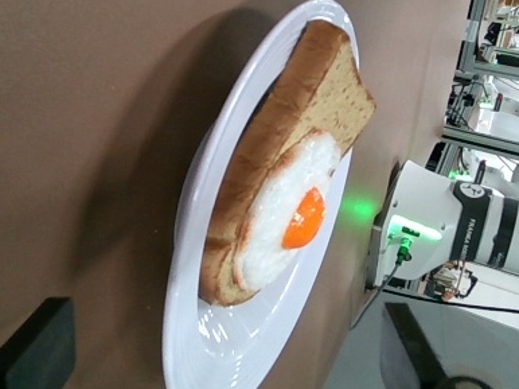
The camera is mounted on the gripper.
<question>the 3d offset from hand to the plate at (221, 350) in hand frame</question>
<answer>Left 1.0 cm, down 5.4 cm, forward 9.1 cm.</answer>
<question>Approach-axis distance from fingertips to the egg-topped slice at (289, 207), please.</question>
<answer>8.5 cm.</answer>
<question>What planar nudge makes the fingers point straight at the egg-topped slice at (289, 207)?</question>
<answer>Right 2.3 cm, up 2.0 cm.</answer>
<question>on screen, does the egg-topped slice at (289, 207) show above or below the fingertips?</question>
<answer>Above.</answer>
